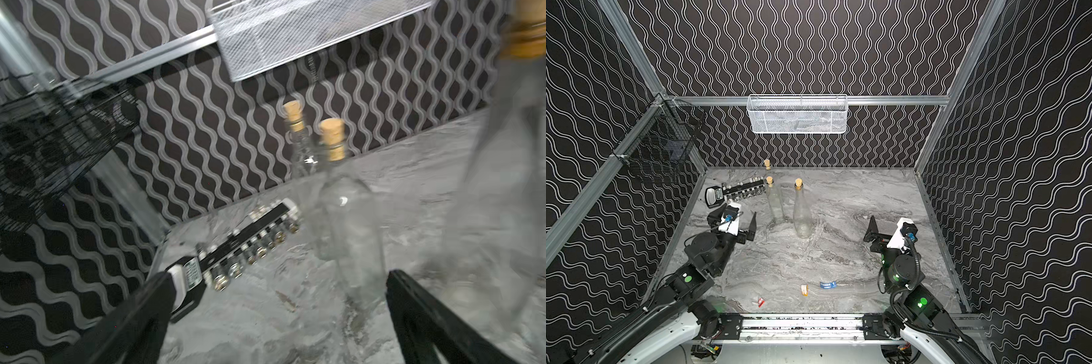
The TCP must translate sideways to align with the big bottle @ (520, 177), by 183 mm to the right.
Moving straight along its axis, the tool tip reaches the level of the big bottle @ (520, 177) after 84 mm.
